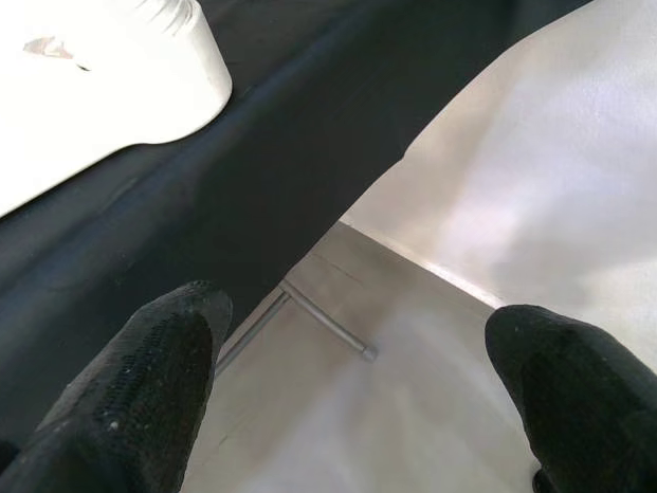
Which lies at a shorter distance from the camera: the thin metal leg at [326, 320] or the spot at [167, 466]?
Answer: the spot at [167, 466]
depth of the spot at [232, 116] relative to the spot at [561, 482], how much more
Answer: 16.4 cm
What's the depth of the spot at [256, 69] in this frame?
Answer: 25.6 cm
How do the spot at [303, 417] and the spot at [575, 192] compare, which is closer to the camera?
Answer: the spot at [575, 192]
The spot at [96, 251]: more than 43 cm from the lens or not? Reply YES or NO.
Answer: NO
